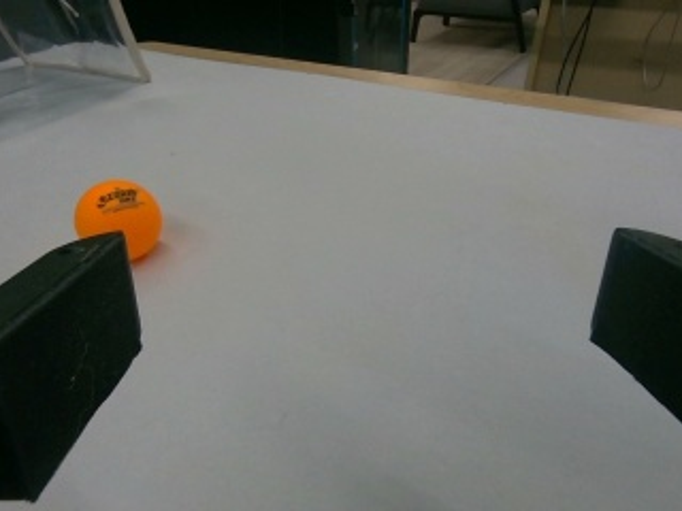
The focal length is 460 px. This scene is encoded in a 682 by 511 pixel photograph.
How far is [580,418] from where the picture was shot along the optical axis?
15.5 centimetres

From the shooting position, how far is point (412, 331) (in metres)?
0.191

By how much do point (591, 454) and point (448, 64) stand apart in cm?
284.8

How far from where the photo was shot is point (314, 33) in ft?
5.132

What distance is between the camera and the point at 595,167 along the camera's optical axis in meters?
0.293

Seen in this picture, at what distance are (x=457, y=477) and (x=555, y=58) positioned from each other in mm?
1575

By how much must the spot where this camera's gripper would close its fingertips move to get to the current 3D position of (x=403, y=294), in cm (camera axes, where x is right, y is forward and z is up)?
(2.1, 9.5, -1.1)

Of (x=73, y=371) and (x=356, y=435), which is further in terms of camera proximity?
(x=356, y=435)

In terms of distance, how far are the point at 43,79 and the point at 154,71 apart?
0.127 meters

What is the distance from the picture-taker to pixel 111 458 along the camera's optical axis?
15.0 cm

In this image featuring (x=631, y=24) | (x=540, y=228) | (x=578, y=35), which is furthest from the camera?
(x=578, y=35)

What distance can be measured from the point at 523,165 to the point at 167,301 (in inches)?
9.06

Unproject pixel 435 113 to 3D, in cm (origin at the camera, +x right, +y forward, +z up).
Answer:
(7.8, 38.1, 11.6)

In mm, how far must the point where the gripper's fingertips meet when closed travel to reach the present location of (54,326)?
68

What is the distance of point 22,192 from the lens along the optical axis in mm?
296

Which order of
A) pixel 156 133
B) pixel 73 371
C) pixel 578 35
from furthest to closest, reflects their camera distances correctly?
1. pixel 578 35
2. pixel 156 133
3. pixel 73 371

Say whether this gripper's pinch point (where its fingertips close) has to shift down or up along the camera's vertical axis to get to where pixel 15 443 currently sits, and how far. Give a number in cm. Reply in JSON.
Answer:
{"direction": "down", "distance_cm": 1.7}

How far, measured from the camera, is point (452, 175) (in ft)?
0.968

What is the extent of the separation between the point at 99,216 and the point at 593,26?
60.06 inches

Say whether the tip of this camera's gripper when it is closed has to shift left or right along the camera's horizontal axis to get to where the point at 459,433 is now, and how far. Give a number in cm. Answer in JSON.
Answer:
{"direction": "right", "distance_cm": 3.2}

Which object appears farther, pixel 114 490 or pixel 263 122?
pixel 263 122

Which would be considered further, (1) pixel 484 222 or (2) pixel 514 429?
(1) pixel 484 222

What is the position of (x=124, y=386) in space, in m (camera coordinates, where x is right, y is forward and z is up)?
(-0.082, 0.173, -0.050)

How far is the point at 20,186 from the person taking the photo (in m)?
0.303

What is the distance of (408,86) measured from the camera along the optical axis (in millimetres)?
506

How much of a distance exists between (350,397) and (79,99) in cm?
43.5

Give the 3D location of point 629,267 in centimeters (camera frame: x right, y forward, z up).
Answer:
(4.9, 7.9, -0.2)
